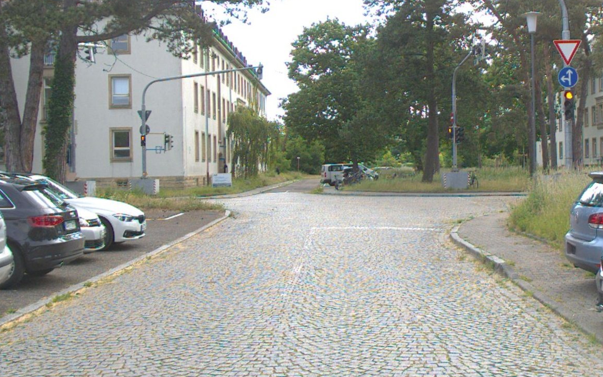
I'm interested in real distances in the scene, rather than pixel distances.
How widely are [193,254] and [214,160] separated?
55.4 metres

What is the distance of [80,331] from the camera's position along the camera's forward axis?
8714 mm

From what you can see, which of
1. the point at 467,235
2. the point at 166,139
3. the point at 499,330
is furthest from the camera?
the point at 166,139

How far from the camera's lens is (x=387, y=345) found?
24.5ft

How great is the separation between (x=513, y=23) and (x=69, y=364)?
4040 centimetres

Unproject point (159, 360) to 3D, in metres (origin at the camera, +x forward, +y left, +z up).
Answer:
(7.18, 1.18, -1.37)

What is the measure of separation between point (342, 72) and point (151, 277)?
52.2 metres

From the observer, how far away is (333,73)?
6416 cm

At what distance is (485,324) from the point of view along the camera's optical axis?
831 centimetres

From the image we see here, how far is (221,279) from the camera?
1226 cm

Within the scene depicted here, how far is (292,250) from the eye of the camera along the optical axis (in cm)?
1597

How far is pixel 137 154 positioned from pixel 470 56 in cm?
2448

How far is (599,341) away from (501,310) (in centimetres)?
163

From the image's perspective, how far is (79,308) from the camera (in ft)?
34.4

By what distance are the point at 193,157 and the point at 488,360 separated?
5554cm

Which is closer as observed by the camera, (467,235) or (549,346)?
(549,346)

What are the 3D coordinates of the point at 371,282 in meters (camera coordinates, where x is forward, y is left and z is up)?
(11.31, -0.94, -1.22)

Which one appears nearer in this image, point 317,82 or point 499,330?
point 499,330

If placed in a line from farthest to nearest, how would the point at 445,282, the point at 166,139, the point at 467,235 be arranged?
1. the point at 166,139
2. the point at 467,235
3. the point at 445,282

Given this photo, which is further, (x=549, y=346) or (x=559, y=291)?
(x=559, y=291)

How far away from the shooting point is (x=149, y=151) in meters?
58.3

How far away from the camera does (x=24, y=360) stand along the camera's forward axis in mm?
7549

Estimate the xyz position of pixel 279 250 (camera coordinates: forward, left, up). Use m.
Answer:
(16.12, 0.41, -1.13)
